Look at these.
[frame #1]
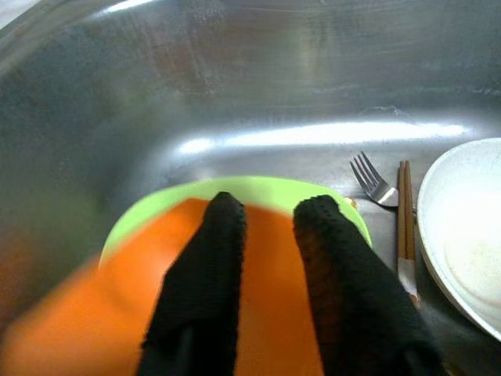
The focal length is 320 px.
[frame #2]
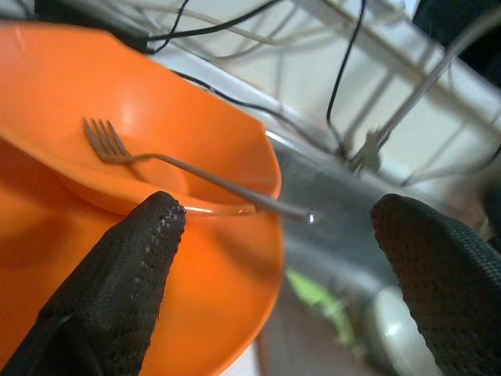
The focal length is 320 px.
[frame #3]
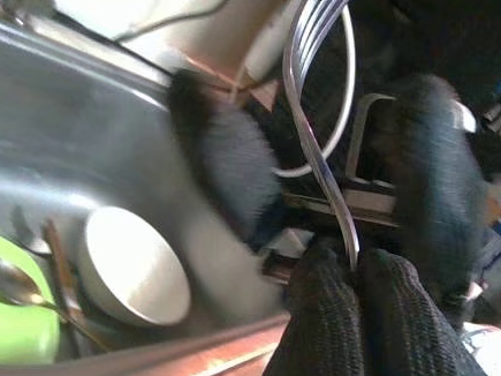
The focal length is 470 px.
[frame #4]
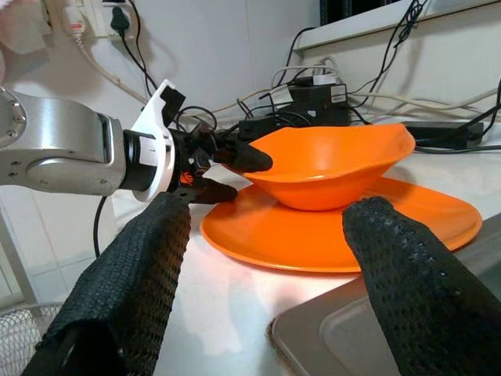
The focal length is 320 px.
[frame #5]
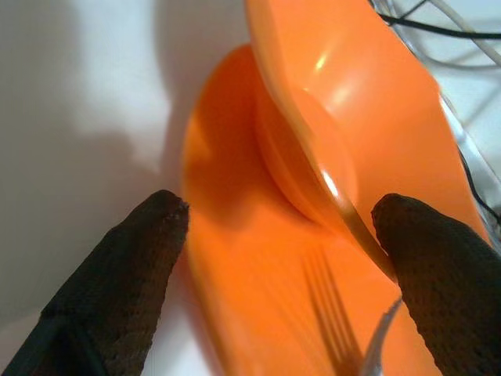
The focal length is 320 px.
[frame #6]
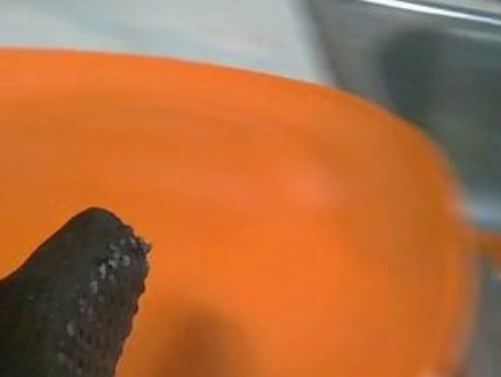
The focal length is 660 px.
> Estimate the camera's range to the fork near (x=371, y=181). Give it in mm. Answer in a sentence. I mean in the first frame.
From the look of it, the fork near (x=371, y=181) is 299 mm from the camera.
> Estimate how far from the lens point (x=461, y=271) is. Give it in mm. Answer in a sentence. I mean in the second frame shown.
The camera sees point (x=461, y=271) at a depth of 66 mm.
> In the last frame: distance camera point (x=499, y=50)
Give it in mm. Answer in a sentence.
The camera is separated from point (x=499, y=50) by 496 mm.
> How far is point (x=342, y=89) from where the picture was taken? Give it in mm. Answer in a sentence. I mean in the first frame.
Point (x=342, y=89) has a depth from the camera of 311 mm.
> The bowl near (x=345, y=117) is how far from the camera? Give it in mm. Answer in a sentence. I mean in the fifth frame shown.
Relative to the camera, the bowl near (x=345, y=117) sits at a depth of 225 mm.
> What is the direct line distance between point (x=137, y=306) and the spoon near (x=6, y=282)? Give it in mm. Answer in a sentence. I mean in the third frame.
The Euclidean distance from point (x=137, y=306) to the spoon near (x=6, y=282) measures 143 mm.
